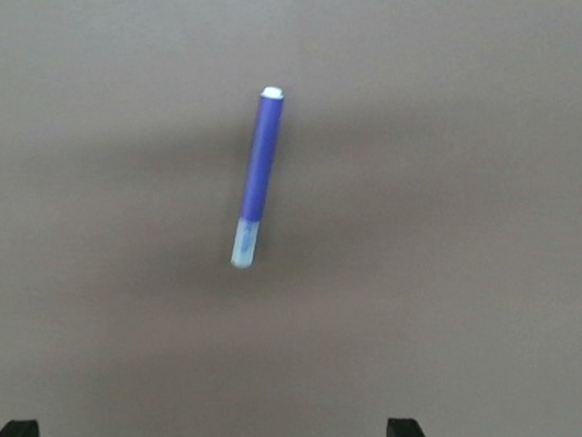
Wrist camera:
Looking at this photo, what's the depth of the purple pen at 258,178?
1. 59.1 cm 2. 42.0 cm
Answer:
2
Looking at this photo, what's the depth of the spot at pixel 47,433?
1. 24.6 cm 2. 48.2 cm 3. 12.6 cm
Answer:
2
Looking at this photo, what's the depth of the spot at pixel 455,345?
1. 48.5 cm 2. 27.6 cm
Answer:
1
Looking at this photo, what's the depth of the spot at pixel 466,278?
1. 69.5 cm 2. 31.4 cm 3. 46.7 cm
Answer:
3
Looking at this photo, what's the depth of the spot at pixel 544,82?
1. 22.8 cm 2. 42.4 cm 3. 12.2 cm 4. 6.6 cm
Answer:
2
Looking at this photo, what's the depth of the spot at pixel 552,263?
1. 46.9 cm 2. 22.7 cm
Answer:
1
